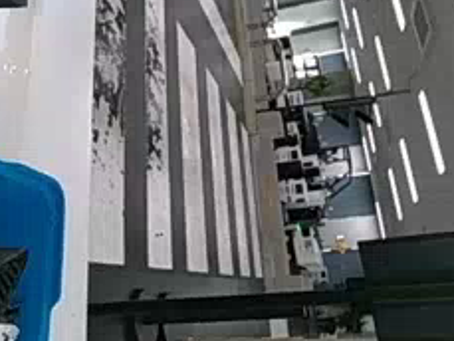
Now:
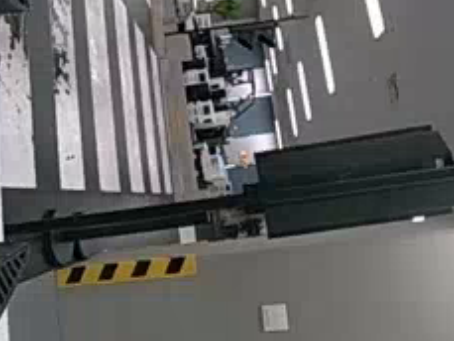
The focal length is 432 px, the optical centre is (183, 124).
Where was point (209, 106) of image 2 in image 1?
[301, 184]
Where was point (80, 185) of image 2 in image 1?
[167, 264]
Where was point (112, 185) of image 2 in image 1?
[199, 265]
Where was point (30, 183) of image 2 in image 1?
[118, 260]
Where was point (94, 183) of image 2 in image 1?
[181, 263]
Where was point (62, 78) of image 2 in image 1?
[154, 154]
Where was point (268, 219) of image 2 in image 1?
[378, 322]
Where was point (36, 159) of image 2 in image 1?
[125, 235]
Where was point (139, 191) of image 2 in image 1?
[228, 273]
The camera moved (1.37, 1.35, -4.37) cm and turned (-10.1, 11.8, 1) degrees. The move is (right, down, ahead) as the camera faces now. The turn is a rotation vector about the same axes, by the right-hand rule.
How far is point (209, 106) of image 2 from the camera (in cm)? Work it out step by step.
Match in image 1: (301, 184)
Lens distortion: small
With the camera's turn undone = (301, 184) rotated by (10.1, -11.8, -1) degrees = (209, 105)
Shift in y = 105 - 106 = -1 px, too small to triangulate
Depth by eye ≈ 965.0 cm
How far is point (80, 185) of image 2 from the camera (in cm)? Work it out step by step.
Match in image 1: (167, 264)
Lens distortion: small
With the camera's turn undone = (167, 264) rotated by (10.1, -11.8, -1) degrees = (80, 187)
Shift in y = 187 - 185 = 2 px, too small to triangulate
Depth by eye ≈ 298.9 cm
